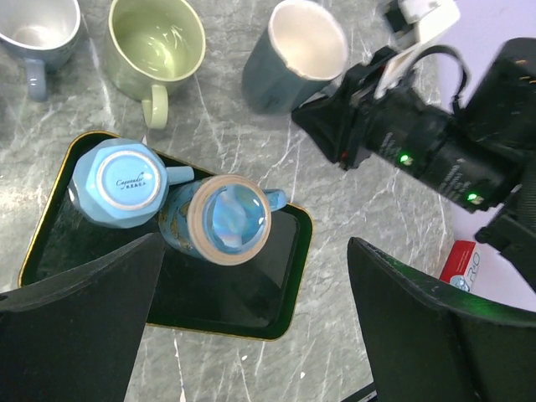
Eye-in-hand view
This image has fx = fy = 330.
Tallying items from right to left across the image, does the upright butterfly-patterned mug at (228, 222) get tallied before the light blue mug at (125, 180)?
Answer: yes
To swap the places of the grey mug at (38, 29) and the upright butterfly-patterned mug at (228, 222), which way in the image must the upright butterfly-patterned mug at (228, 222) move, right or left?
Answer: left
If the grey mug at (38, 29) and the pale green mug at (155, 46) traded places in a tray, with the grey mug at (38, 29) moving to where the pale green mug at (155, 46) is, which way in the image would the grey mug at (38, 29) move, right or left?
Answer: right
